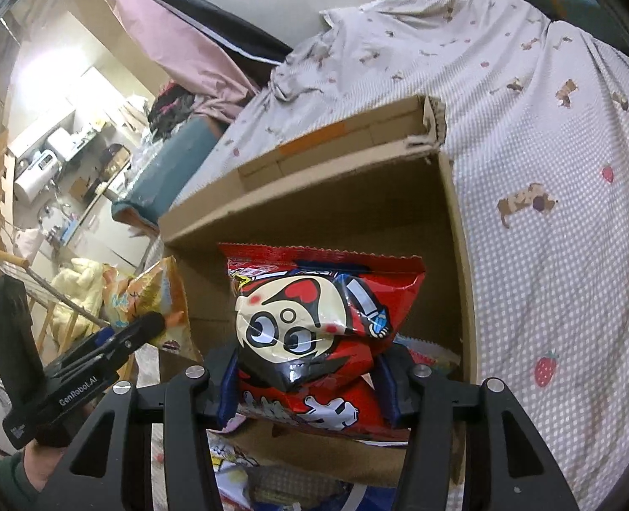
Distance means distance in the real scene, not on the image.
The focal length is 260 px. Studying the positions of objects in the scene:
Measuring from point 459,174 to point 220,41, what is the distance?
1.209 m

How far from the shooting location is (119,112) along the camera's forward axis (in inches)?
77.43

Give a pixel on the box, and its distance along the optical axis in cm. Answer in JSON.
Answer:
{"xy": [317, 204], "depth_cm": 18.2}

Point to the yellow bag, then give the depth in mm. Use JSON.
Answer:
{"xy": [149, 288], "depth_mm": 166}

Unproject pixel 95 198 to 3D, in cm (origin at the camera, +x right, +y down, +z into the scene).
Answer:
(-216.8, -57.2, 185.6)

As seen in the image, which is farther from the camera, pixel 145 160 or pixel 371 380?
pixel 145 160

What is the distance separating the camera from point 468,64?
0.348 m

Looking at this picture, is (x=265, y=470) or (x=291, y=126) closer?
(x=265, y=470)

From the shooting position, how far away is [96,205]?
185.1 cm

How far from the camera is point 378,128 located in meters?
0.276

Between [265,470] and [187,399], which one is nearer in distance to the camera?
[187,399]

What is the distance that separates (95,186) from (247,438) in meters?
3.075

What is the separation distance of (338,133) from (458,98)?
0.237 metres

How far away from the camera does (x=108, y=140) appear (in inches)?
80.42

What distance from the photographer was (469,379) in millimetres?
93

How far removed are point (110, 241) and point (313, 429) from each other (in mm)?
2695

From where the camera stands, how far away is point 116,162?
2095 millimetres

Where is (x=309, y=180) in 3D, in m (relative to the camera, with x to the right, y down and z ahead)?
(-0.003, -0.047, 0.159)

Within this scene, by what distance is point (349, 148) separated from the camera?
302 millimetres
